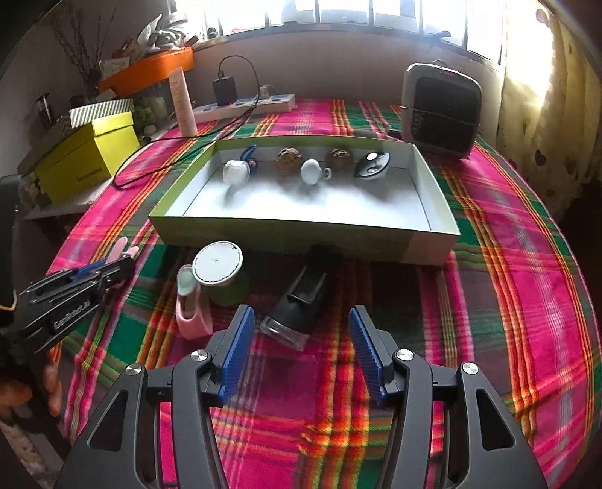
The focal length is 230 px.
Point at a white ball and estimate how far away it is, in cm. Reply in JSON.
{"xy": [312, 171], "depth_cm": 21.4}
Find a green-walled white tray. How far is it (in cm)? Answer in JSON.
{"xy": [301, 235], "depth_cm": 15.2}
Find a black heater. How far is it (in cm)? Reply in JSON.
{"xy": [440, 113], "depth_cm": 22.3}
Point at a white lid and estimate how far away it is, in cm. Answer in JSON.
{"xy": [218, 267], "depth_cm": 13.4}
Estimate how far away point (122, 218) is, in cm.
23.2
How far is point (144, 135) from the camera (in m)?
0.457
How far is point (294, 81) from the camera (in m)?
0.498
